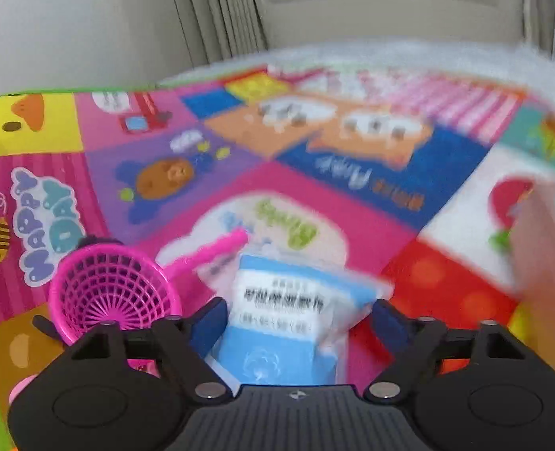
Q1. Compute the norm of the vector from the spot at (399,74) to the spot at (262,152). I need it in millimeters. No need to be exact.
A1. 351 mm

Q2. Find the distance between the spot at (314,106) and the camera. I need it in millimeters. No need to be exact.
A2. 429 mm

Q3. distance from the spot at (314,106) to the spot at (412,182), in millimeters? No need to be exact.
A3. 239 mm

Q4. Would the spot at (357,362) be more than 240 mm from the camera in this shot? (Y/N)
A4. N

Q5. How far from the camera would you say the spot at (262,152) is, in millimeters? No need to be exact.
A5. 352 mm

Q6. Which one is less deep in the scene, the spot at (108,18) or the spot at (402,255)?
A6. the spot at (402,255)

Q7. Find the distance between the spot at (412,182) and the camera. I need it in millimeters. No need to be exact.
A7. 252 mm

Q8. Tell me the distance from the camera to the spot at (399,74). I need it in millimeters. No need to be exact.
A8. 486 mm

